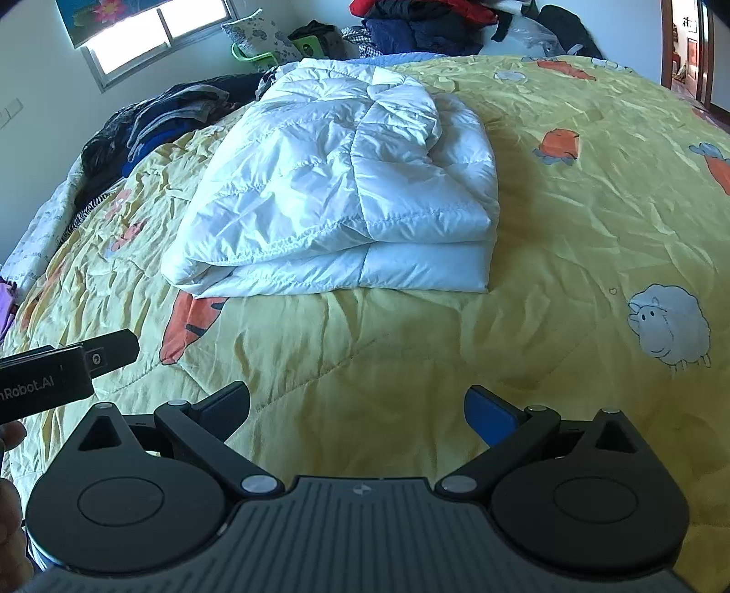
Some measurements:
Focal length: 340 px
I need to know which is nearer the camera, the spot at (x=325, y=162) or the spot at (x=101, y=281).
The spot at (x=325, y=162).
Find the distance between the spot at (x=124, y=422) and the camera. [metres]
0.068 metres.
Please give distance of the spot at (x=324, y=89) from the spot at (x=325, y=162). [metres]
0.180 metres.
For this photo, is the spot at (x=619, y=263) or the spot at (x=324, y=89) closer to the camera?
The spot at (x=619, y=263).
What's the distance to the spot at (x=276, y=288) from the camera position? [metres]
0.230 metres.
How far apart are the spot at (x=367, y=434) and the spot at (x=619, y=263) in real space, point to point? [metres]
0.201 metres.
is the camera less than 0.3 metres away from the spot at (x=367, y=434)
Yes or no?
Yes.
